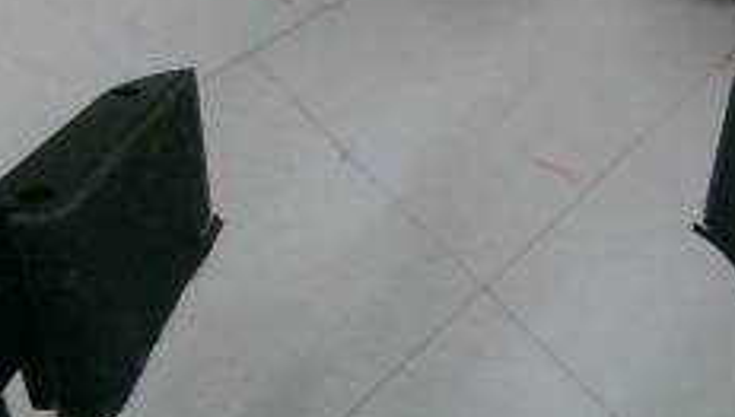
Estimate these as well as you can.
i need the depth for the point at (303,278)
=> 16.5 cm
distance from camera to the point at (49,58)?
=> 18.8 cm
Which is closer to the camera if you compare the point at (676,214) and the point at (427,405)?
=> the point at (427,405)
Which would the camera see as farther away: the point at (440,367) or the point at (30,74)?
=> the point at (30,74)
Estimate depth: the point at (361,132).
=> 18.6 cm
